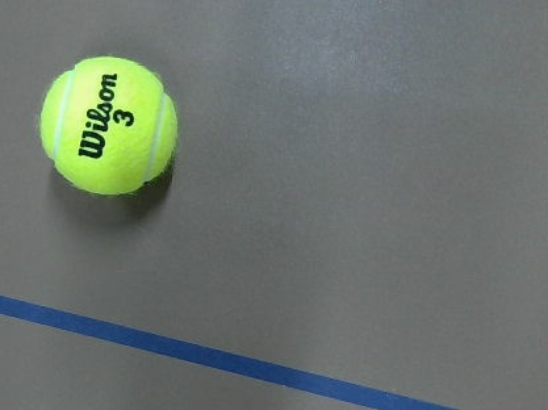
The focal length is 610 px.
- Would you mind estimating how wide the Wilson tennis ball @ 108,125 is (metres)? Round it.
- Approximately 0.06 m.
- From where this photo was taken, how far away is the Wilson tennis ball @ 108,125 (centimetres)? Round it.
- It's about 28 cm away.
